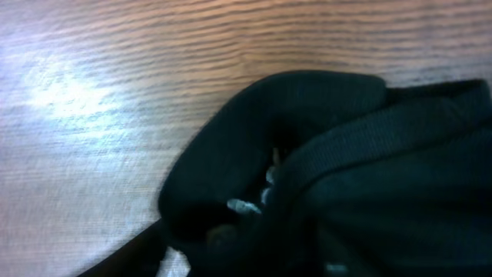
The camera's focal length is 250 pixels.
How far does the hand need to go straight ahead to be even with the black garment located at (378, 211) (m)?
Still 0.010 meters.

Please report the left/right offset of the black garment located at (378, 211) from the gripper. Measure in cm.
Close to 5.6 centimeters right.

